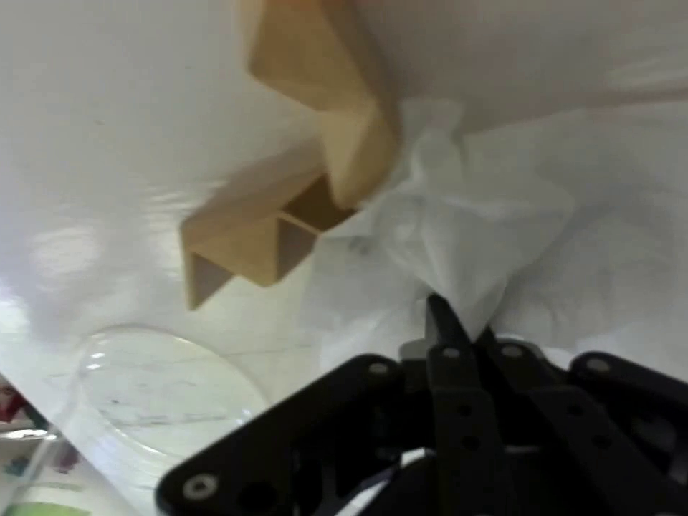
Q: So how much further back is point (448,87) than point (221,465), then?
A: 0.040 m
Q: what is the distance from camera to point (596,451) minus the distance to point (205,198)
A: -0.081 m
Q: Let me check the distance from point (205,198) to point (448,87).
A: 0.081 m
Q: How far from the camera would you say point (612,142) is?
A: 0.130 m
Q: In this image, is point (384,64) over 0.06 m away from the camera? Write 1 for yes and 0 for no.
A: 1
